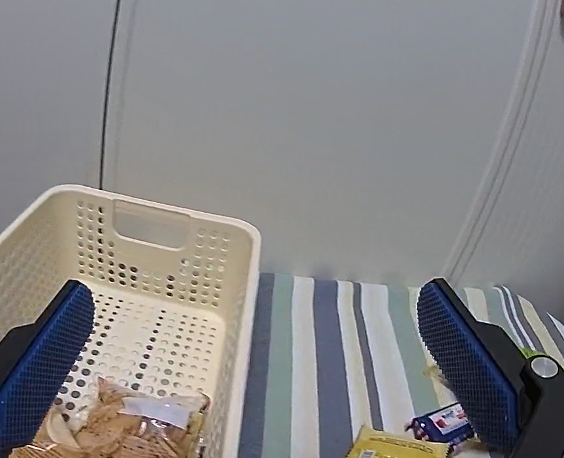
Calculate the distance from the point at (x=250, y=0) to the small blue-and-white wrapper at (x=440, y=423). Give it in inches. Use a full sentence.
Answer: distance from the point at (x=250, y=0) to the small blue-and-white wrapper at (x=440, y=423) is roughly 16.0 inches
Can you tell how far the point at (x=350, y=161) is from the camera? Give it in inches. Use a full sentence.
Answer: Looking through the camera, the point at (x=350, y=161) is about 15.9 inches away.
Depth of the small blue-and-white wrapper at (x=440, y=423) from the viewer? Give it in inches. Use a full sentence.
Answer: Relative to the camera, the small blue-and-white wrapper at (x=440, y=423) sits at a depth of 11.8 inches.
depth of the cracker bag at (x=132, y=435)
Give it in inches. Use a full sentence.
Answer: As far as I can tell, the cracker bag at (x=132, y=435) is 8.3 inches from the camera.
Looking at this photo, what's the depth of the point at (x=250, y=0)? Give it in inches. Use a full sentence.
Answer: In camera coordinates, the point at (x=250, y=0) has a depth of 12.3 inches.
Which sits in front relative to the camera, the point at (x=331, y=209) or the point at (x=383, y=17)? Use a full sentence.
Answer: Weighing the point at (x=331, y=209) against the point at (x=383, y=17) for camera distance, the nearer is the point at (x=383, y=17).
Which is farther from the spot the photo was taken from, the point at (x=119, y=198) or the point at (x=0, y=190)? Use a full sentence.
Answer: Out of the point at (x=119, y=198) and the point at (x=0, y=190), the one further from the camera is the point at (x=0, y=190).
